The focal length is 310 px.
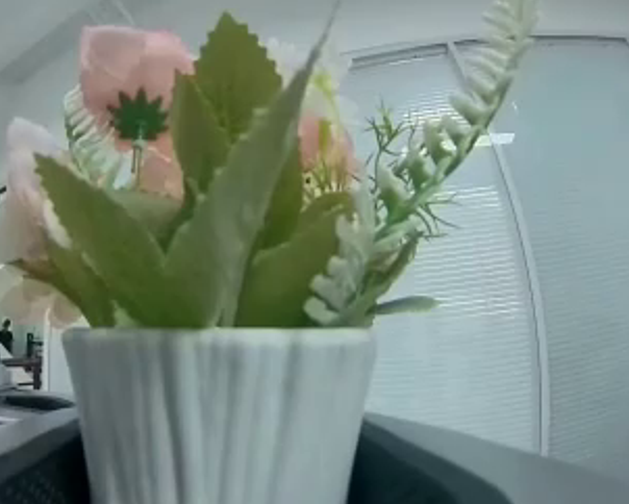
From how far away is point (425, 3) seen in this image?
1424 millimetres

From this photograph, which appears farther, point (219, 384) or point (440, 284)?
point (440, 284)

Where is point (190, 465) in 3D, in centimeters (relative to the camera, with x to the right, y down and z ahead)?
(-2.3, 4.6, 5.5)

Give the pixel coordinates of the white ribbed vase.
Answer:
(215,477)

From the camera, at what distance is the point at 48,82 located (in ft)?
5.937

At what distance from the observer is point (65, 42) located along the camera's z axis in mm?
1735

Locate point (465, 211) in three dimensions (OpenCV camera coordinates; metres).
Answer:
(0.561, -0.146, 1.178)

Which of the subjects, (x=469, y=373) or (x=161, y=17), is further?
(x=161, y=17)

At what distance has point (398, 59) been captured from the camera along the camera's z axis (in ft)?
4.500

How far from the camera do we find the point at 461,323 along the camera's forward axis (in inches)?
43.36

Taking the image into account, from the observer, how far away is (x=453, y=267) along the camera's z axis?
3.758 ft

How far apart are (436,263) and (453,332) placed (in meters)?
0.243

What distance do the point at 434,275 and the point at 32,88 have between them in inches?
131.00

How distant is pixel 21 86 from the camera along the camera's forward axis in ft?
6.297

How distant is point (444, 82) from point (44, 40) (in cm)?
281.7

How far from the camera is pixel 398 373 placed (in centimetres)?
109.2

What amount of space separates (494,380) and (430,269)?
44.1 centimetres

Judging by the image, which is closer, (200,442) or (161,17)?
(200,442)
